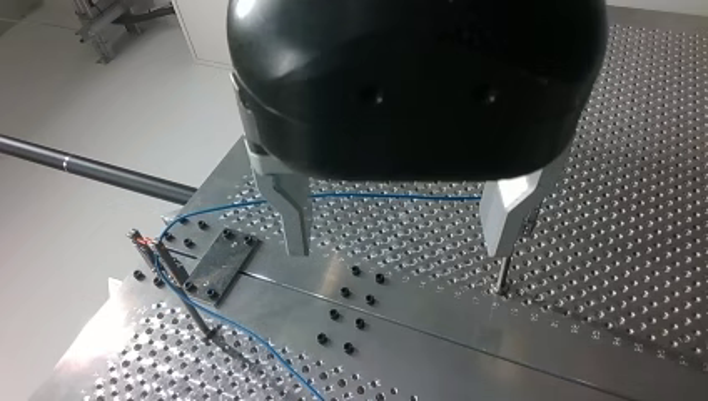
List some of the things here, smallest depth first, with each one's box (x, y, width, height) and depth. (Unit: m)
metal rod: [494, 256, 17, 40], 0.547 m
black pole: [0, 135, 197, 69], 0.751 m

